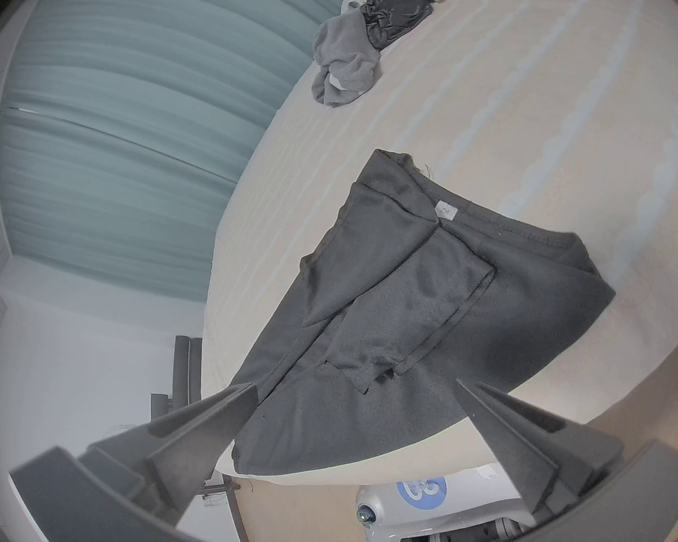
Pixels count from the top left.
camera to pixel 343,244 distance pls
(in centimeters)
Depth: 23.8 centimeters.

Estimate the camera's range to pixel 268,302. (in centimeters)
The depth is 38.0 centimeters.

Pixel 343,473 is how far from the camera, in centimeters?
16.6 centimeters or so.

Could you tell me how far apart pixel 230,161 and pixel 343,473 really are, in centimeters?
172.4 centimeters

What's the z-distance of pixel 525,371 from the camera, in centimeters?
8.7 centimeters, roughly.

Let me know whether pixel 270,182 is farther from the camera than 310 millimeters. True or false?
True.

